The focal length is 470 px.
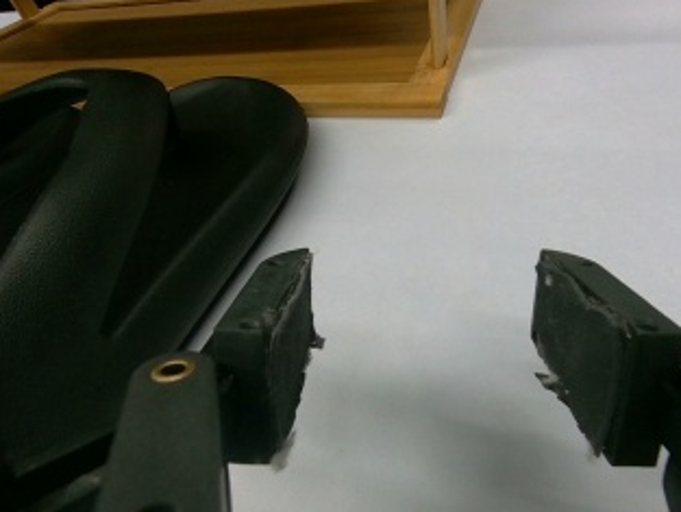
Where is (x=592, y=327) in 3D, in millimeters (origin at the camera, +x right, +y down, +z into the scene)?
(41, 12, 74)

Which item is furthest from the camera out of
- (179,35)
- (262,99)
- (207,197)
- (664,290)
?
(179,35)

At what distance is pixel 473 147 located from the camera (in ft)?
0.69

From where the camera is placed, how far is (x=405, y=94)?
0.24m

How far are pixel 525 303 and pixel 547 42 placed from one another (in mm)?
202

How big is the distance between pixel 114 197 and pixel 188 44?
28.0 centimetres

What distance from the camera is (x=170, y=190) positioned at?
18.8 centimetres

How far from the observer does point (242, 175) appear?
18.7cm

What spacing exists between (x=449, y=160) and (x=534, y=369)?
0.11 metres

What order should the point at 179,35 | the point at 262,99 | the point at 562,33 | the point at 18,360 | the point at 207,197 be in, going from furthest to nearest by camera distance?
the point at 179,35 > the point at 562,33 > the point at 262,99 > the point at 207,197 > the point at 18,360

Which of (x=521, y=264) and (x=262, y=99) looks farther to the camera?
(x=262, y=99)

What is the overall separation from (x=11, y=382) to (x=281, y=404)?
0.07 m

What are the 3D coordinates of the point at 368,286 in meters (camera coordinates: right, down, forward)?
(0.010, 0.010, 0.164)

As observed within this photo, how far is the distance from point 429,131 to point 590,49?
0.389 feet

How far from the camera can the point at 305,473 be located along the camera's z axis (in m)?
0.12

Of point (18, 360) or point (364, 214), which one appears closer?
point (18, 360)

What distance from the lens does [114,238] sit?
0.14m

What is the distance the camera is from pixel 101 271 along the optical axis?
132 millimetres

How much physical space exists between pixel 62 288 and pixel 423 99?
6.93 inches

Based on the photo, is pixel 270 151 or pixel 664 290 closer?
pixel 664 290

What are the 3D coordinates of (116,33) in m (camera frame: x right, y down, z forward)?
(-0.194, -0.194, 0.428)

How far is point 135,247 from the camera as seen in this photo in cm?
16.2

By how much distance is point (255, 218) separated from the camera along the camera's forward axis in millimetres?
180
